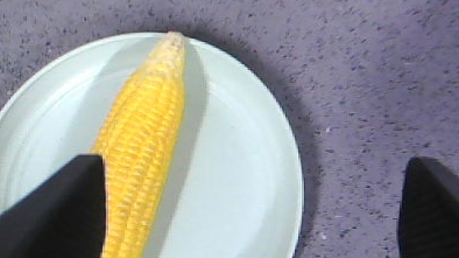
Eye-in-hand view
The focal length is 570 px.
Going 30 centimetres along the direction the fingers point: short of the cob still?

no

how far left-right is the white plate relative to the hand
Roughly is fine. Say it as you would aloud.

two centimetres to the left

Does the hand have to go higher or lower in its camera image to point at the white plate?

down

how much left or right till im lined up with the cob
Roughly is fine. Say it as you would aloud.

seven centimetres to the left

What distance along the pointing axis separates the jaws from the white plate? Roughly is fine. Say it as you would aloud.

seventeen centimetres

